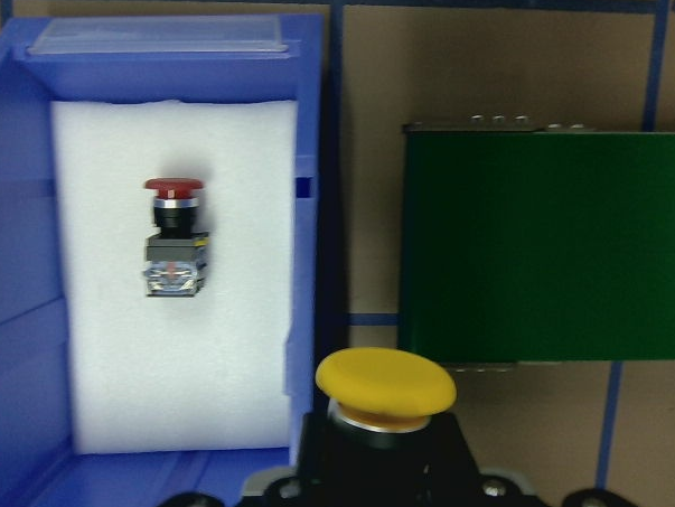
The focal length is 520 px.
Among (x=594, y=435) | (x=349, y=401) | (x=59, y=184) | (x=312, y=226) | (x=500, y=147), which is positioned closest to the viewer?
(x=349, y=401)

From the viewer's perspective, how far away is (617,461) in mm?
436

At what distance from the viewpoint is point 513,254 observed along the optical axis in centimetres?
33.8

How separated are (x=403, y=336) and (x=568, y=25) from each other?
0.261m

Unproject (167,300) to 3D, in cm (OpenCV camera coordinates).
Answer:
(-12.4, 3.4, 38.0)

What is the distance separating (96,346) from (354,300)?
7.68 inches

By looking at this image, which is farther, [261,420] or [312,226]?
[261,420]

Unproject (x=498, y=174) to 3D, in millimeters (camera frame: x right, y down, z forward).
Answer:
(103, -51, 330)

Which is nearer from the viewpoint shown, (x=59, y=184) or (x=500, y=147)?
(x=500, y=147)

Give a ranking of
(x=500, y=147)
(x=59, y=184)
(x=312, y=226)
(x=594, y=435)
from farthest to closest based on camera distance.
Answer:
(x=594, y=435) > (x=59, y=184) > (x=500, y=147) > (x=312, y=226)

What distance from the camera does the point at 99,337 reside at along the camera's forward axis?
38.3 centimetres

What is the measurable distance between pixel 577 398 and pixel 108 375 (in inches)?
14.68

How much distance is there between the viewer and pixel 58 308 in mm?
369

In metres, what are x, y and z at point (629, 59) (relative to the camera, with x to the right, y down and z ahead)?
(0.220, -0.146, 0.388)

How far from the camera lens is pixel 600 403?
42.8 centimetres

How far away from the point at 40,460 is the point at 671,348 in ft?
1.428

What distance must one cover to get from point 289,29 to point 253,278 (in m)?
0.169

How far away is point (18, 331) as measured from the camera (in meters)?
0.326

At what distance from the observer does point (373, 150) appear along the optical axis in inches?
15.61

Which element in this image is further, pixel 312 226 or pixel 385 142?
pixel 385 142

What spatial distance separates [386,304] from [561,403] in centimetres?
17.0

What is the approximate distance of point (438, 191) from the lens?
0.331 metres

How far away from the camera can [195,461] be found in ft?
1.266
